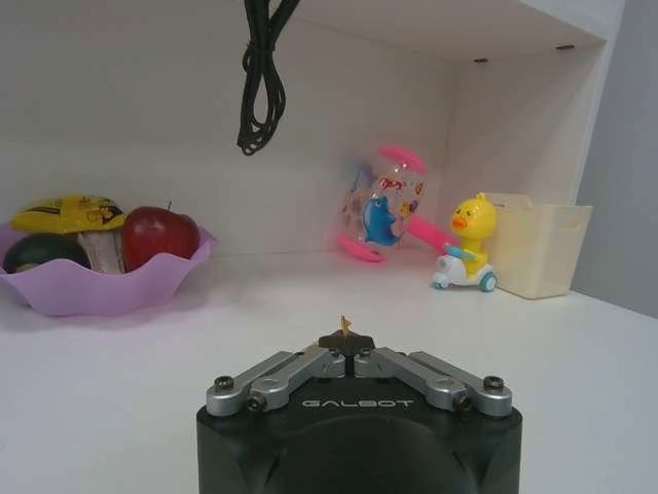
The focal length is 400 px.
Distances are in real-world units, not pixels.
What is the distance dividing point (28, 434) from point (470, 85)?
72.7 centimetres

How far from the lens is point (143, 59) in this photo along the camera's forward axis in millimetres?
459

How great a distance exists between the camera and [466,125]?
0.694 meters

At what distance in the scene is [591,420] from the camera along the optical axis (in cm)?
26.7

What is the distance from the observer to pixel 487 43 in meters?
0.564

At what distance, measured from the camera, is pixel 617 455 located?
0.236 metres

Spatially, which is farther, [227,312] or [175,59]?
[175,59]

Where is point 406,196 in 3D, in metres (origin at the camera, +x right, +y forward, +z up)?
(0.118, 0.578, 0.077)

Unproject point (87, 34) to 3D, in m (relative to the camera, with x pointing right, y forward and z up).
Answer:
(-0.254, 0.428, 0.232)

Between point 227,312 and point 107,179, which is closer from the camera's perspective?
point 227,312

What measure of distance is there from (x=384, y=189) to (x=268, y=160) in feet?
0.552

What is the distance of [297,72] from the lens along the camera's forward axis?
554 millimetres

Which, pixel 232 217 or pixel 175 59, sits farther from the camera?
pixel 232 217

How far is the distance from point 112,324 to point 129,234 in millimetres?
93

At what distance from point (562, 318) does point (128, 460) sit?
0.448 metres

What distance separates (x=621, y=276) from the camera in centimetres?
60.8

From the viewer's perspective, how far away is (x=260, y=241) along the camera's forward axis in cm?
59.3
